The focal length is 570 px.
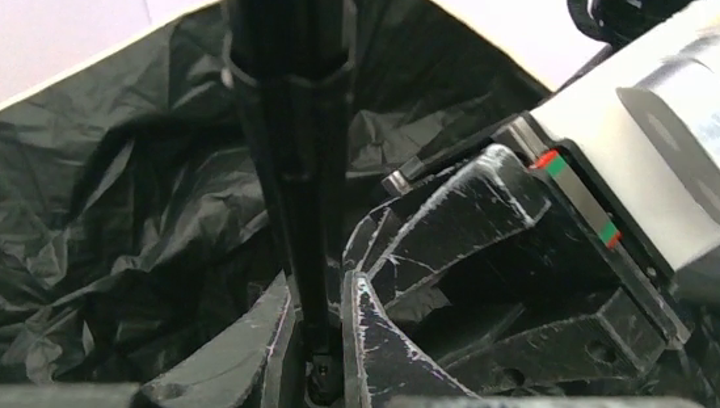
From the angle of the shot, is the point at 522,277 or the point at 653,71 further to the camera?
the point at 522,277

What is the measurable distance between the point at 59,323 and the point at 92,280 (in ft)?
0.090

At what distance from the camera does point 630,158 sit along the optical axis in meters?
0.142

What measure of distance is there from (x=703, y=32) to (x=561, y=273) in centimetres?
7.2

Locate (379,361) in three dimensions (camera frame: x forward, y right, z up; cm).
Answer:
(8.5, 0.3, -2.3)

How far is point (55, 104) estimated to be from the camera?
305 mm

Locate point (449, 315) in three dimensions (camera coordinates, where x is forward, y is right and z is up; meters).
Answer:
(0.202, 0.031, -0.039)

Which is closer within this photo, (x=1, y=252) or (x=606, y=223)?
(x=606, y=223)

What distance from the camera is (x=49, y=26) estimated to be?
631 mm

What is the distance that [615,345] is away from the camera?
0.487ft

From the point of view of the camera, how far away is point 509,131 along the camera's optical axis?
5.84 inches

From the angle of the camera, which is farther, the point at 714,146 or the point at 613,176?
the point at 613,176

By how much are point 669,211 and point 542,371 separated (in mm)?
58

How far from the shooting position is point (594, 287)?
0.156 metres

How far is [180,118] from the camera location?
0.319 m

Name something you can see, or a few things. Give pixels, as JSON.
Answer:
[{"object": "shaft", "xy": [285, 64]}]

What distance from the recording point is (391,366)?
3.29 inches

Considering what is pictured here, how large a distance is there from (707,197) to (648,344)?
4.3cm
